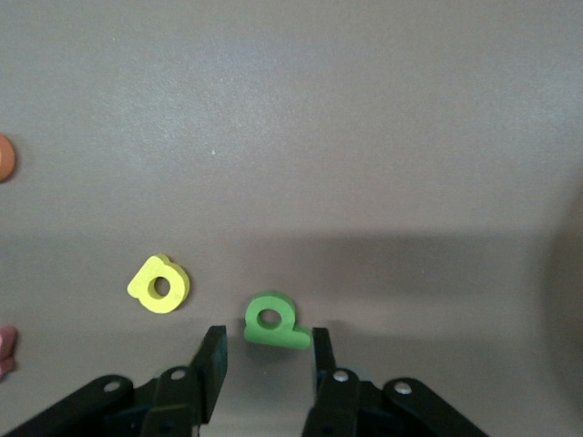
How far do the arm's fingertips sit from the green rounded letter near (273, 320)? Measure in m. approximately 0.015 metres
